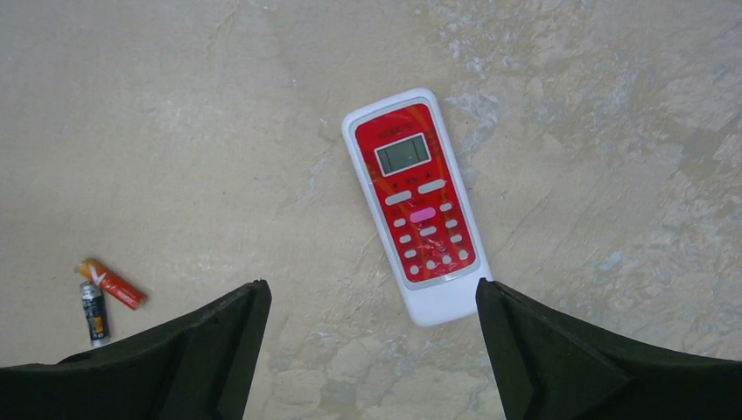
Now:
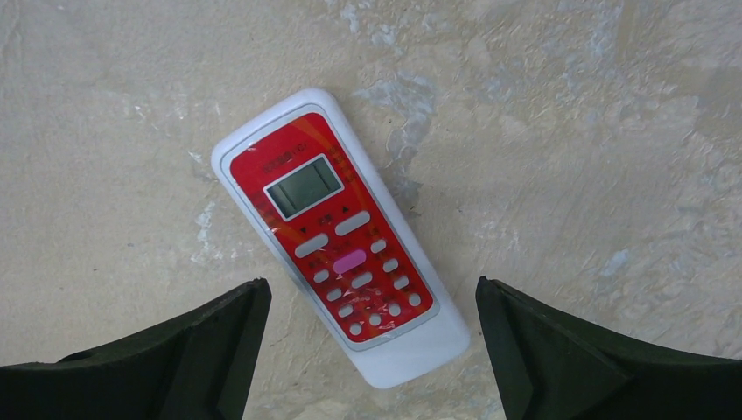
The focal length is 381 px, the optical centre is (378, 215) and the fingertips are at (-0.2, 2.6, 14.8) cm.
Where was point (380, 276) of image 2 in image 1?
[441, 230]
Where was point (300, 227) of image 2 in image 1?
[393, 182]
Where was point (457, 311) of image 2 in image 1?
[490, 272]
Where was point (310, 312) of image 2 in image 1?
[376, 257]
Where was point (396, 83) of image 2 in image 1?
[477, 97]
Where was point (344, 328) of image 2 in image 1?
[405, 267]
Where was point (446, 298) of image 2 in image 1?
[485, 259]
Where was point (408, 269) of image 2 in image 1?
[463, 228]
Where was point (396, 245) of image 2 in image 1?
[458, 209]
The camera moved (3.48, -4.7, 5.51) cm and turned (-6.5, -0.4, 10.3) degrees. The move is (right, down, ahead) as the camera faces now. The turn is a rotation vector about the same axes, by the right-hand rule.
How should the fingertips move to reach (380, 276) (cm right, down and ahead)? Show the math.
Same point in image 1: (441, 230)
Lens distortion: small
Without the rotation = (441, 230) rotated by (6.5, 0.4, -10.3) degrees = (442, 175)
Shift in y = 175 − 276 = -101 px
Pixels from centre = 175 − 215 = -40 px
Depth = (focal length × move down − pixels from centre × move ahead) ÷ shift = (381 × (-4.7) − (-40) × 5.51) ÷ (-101) = (-1790.7 − (-220.4)) ÷ (-101) = -1570.3 ÷ (-101) = 15.5 cm
Right of the camera = (x − centre x) × depth ÷ focal length = (380 − 378) × 15.5 ÷ 381 = 0.1 cm
Down from the camera = (y − centre y) × depth ÷ focal length = (276 − 215) × 15.5 ÷ 381 = 2.5 cm
From the fingertips = (right, down, depth) − fingertips = (0.1, 2.5, 15.5) − (-0.2, 2.6, 14.8) = (0.3, -0.1, 0.7) cm
Is that point where the fingertips would close? maybe
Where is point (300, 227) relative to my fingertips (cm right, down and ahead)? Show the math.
Same point in image 1: (393, 182)
Lens distortion: small
Without the rotation = (393, 182) rotated by (6.5, 0.4, -10.3) degrees = (386, 136)
Shift in y = 136 − 227 = -91 px
Pixels from centre = 136 − 215 = -79 px
Depth = (focal length × move down − pixels from centre × move ahead) ÷ shift = (381 × (-4.7) − (-79) × 5.51) ÷ (-91) = (-1790.7 − (-435.29)) ÷ (-91) = -1355.41 ÷ (-91) = 14.9 cm
Right of the camera = (x − centre x) × depth ÷ focal length = (300 − 378) × 14.9 ÷ 381 = -3.1 cm
Down from the camera = (y − centre y) × depth ÷ focal length = (227 − 215) × 14.9 ÷ 381 = 0.5 cm
From the fingertips = (right, down, depth) − fingertips = (-3.1, 0.5, 14.9) − (-0.2, 2.6, 14.8) = (-2.9, -2.1, 0.1) cm
Is that point where the fingertips would close? no
